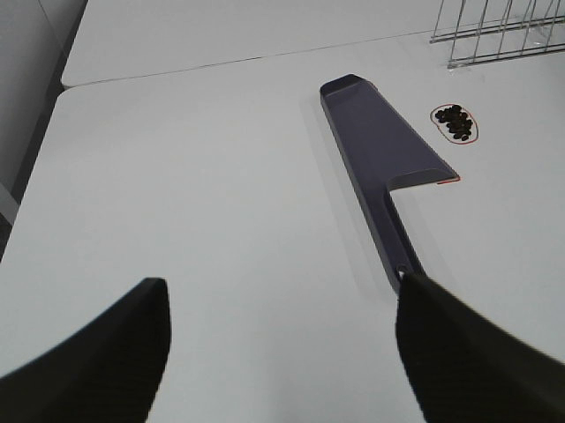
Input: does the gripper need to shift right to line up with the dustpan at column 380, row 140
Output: Yes
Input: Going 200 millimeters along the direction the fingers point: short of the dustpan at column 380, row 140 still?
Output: Yes
